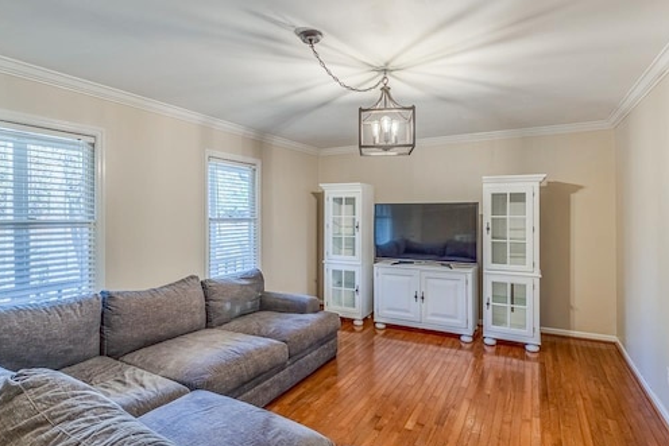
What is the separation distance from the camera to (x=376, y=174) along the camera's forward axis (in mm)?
5642

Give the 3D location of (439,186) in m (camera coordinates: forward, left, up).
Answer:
(5.23, -1.37, 0.49)

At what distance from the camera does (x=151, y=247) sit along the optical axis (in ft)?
11.5

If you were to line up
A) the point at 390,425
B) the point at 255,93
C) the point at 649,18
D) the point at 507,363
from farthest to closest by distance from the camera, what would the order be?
the point at 507,363 → the point at 255,93 → the point at 390,425 → the point at 649,18

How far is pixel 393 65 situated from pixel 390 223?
275 centimetres

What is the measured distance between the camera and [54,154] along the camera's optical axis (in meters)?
2.83

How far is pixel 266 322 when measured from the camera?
3.42m

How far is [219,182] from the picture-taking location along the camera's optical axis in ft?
14.1

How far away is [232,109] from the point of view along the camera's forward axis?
149 inches

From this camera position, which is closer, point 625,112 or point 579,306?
point 625,112

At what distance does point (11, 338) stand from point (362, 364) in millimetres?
2729

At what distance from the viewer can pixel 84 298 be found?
257cm

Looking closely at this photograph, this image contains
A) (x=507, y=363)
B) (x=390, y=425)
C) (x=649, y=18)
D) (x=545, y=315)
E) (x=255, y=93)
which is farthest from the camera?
(x=545, y=315)

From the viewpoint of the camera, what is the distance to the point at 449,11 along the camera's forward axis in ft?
6.49

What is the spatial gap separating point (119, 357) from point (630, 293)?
4.34m

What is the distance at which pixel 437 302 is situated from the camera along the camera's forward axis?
4684 mm

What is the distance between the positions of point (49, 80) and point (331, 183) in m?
3.48

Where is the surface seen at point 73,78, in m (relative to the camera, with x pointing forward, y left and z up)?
(2.83, 1.97, 1.09)

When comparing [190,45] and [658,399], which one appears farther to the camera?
[658,399]

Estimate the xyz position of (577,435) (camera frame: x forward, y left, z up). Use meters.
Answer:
(2.64, -1.56, -1.37)

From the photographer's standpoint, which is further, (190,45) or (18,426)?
(190,45)

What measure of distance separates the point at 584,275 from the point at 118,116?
5.05m

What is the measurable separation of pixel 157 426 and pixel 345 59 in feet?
7.69
